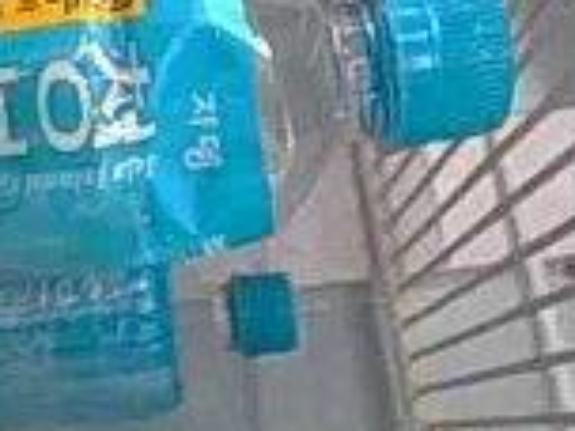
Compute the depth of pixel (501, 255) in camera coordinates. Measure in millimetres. 450 millimetres.
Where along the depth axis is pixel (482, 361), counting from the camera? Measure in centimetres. 46.5 centimetres.
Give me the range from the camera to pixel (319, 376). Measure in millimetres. 456 millimetres.
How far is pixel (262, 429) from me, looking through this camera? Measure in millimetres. 448 millimetres.
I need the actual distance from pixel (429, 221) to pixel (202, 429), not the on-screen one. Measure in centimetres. 16.8 centimetres.
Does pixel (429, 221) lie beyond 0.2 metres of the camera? Yes.
